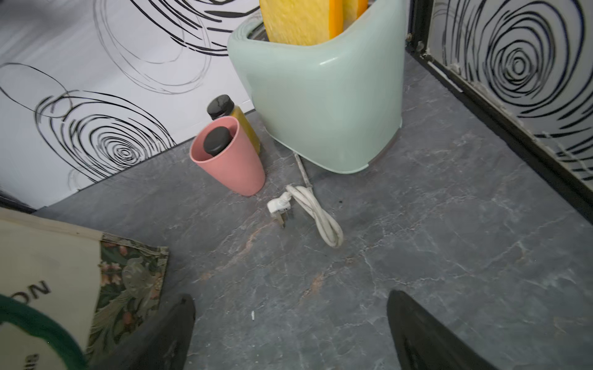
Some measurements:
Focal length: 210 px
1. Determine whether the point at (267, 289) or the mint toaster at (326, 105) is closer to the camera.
mint toaster at (326, 105)
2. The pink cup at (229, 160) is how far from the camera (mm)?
267
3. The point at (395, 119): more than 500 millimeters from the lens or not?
no
